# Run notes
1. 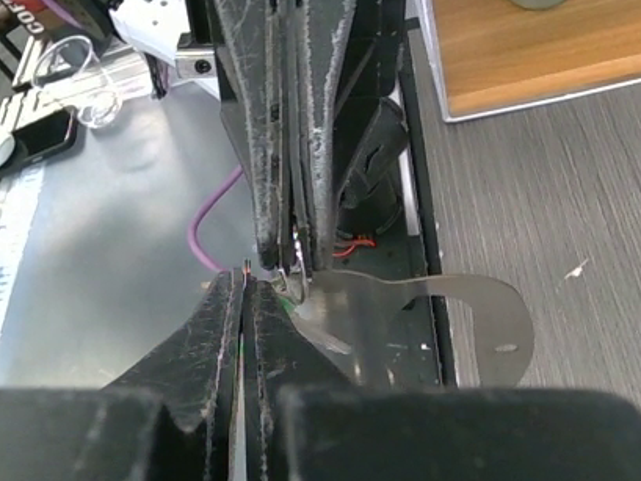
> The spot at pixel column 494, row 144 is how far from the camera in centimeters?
57.2
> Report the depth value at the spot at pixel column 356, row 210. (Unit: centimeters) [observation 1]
51.5
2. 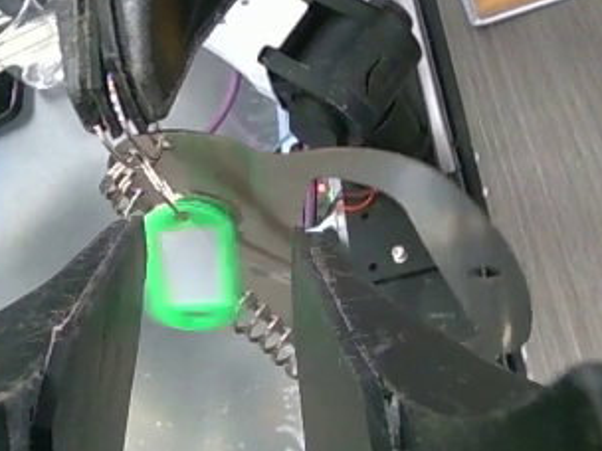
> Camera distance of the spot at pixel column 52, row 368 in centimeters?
8.0
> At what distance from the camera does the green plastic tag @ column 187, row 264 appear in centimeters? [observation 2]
15.6
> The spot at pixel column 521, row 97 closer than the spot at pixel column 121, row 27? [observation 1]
No.
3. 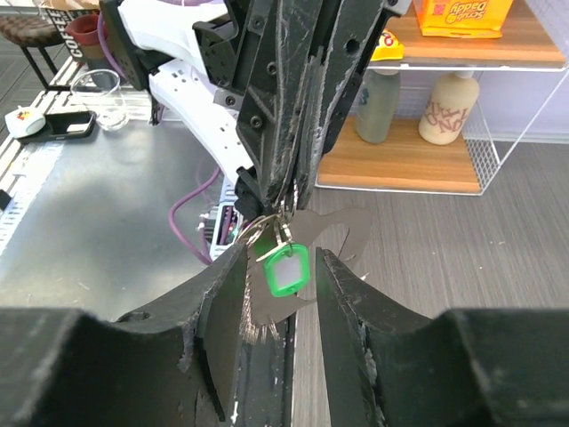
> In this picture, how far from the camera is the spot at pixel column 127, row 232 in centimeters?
57.6
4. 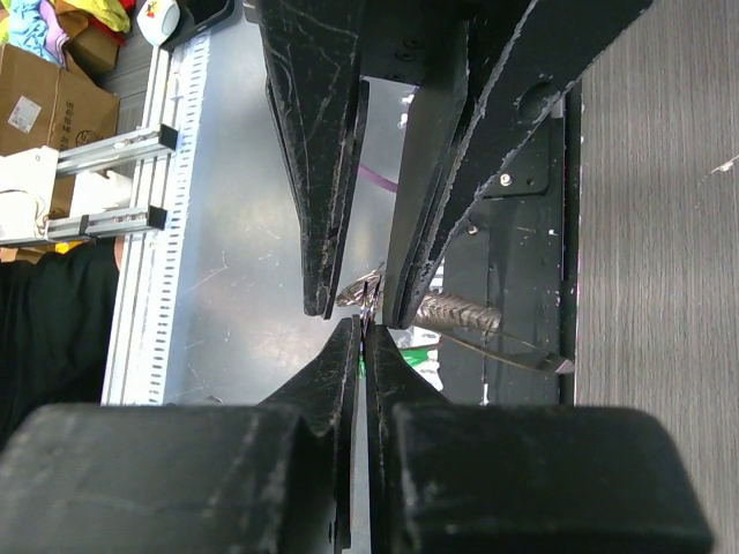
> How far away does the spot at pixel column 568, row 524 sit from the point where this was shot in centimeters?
2.9
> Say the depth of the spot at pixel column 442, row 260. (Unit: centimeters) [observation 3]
54.5
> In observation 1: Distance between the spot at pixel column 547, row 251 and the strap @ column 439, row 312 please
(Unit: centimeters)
9.8
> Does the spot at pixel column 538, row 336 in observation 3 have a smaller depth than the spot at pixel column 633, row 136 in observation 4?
Yes.
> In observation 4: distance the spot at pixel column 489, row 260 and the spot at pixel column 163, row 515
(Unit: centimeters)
39.1
